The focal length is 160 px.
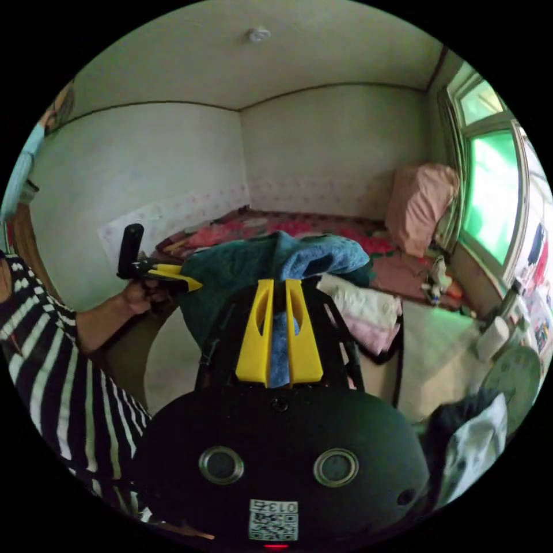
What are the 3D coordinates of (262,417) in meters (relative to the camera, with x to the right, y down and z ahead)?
(-0.005, 0.043, 0.041)

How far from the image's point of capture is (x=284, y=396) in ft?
0.157

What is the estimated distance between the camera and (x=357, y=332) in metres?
0.545

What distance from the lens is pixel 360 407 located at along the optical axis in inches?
1.65

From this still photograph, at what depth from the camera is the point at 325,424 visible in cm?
3.8

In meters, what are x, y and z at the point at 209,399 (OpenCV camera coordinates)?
(-0.024, 0.042, 0.046)

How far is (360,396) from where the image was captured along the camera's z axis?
4.5cm

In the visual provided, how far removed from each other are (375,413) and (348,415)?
0.036ft

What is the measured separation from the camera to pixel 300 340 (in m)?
0.074

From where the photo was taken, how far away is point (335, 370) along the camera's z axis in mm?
61

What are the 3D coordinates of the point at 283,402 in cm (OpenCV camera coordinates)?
(0.2, 4.1, 4.6)

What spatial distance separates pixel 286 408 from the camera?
0.044 m

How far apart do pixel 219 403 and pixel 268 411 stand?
1.7 centimetres

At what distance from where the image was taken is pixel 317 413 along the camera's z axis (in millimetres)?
42
